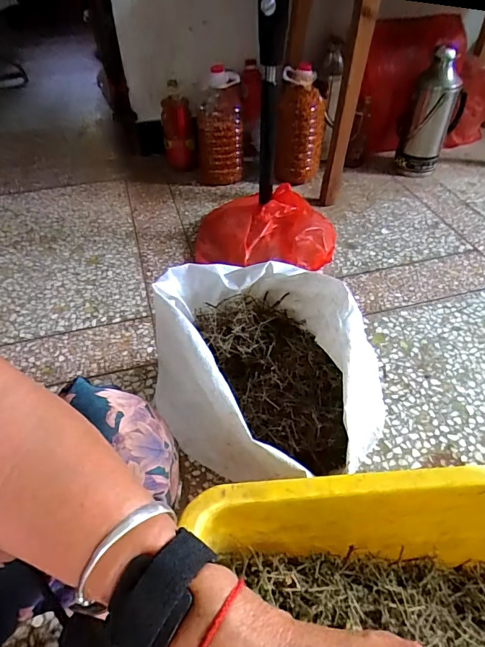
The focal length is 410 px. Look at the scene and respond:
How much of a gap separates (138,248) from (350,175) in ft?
2.32

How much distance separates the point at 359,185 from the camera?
4.229 ft

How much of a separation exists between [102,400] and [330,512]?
0.700ft

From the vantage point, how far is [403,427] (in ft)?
2.58

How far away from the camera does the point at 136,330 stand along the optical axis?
985 millimetres

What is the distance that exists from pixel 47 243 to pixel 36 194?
0.35 m

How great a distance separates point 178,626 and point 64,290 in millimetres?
1050

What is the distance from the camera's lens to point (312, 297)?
62.4 cm

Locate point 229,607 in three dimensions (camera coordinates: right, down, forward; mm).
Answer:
(-6, 132, 191)

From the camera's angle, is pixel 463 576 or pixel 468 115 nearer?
pixel 463 576

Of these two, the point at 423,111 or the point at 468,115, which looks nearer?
the point at 423,111

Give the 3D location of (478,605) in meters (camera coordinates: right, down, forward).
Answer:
(0.238, 0.283, 0.414)

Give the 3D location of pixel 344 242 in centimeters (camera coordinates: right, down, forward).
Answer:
(28.4, -22.4, 114.6)

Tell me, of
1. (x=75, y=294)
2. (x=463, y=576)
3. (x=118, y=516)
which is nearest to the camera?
(x=118, y=516)

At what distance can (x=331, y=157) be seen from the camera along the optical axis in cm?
110.8

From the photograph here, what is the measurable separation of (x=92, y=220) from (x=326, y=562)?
1229 millimetres

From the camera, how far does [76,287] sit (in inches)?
44.11

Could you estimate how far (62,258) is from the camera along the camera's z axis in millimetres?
1209

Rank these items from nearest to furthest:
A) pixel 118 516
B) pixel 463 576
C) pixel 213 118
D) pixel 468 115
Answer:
1. pixel 118 516
2. pixel 463 576
3. pixel 213 118
4. pixel 468 115

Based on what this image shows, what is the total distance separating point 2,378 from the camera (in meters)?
0.26

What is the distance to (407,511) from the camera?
0.36 meters

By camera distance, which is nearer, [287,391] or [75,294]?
[287,391]

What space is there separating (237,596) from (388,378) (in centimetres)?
73.2
